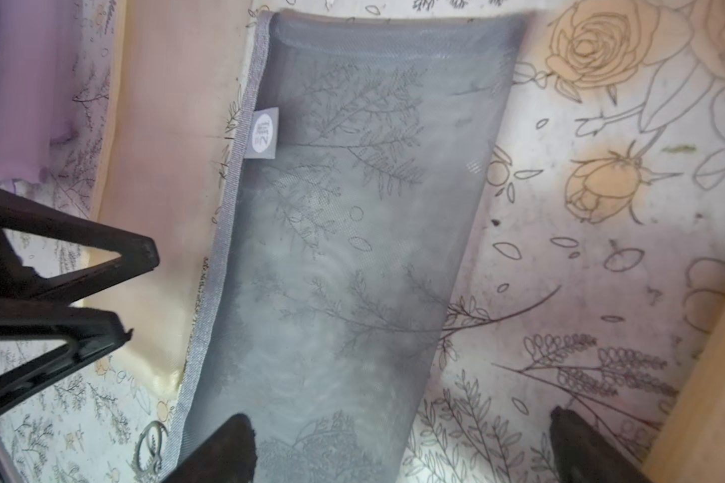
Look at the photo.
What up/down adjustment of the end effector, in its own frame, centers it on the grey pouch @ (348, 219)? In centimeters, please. It's 3.5 cm up.
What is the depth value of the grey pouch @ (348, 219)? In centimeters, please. The depth is 13.7 cm.
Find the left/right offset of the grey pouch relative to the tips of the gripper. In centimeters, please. 2.3 cm to the left.
